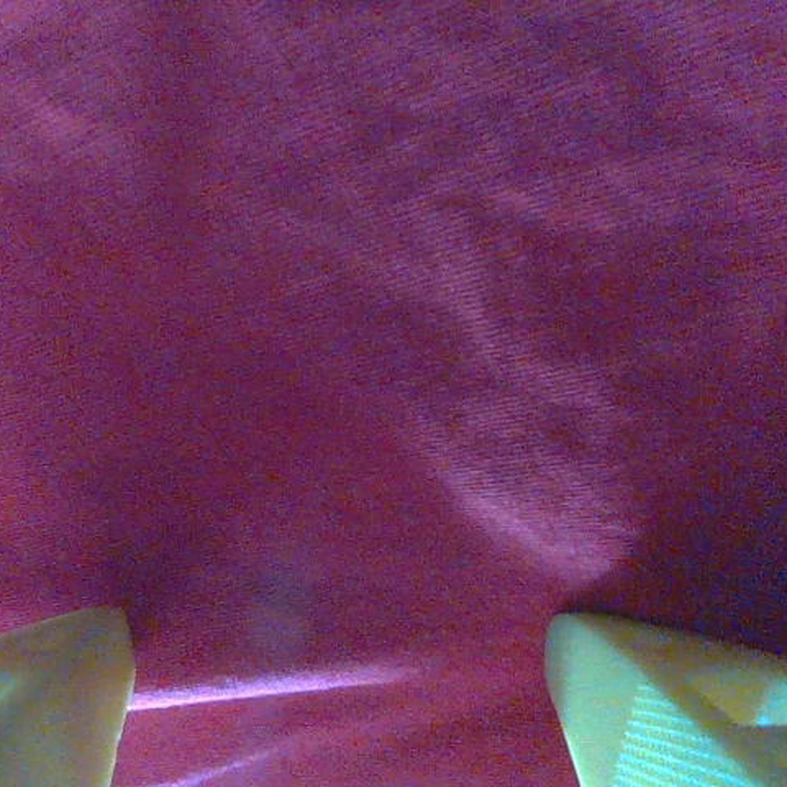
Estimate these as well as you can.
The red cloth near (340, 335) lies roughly 0.047 m from the fingertips.
